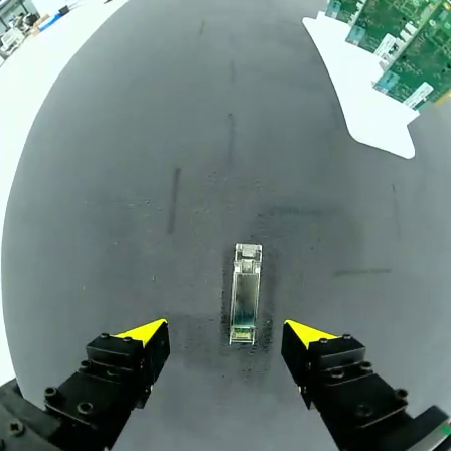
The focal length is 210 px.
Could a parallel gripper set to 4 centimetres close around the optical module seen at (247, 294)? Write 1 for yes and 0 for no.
1
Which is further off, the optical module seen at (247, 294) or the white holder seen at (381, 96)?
The white holder
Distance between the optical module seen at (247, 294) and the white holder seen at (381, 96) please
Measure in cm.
23.7 centimetres
